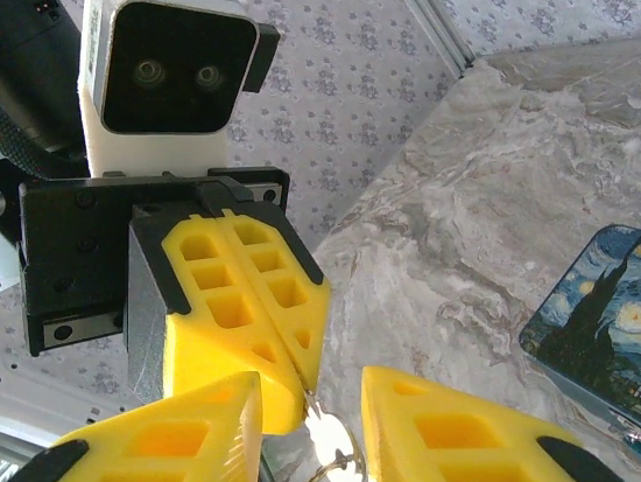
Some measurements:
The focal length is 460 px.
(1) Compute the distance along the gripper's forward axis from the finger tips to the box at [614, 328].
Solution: ~0.178 m
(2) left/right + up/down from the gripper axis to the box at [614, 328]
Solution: 0.211 m to the right, 0.129 m down
